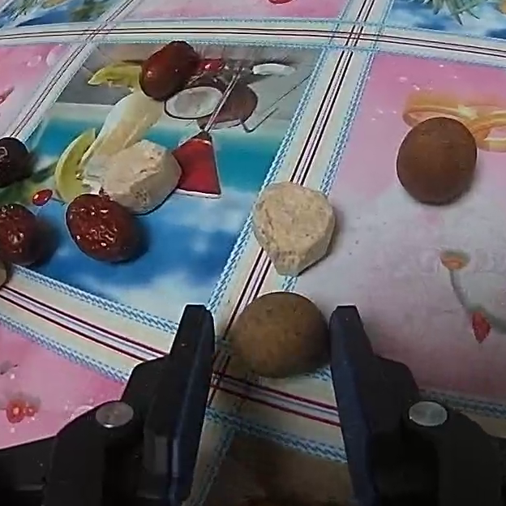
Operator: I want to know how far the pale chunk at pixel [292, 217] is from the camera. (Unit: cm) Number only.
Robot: 14
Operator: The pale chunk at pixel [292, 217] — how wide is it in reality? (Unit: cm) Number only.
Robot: 2
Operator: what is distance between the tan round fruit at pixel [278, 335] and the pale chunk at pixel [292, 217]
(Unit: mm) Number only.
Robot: 37
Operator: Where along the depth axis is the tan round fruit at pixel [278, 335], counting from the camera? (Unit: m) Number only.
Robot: 0.11
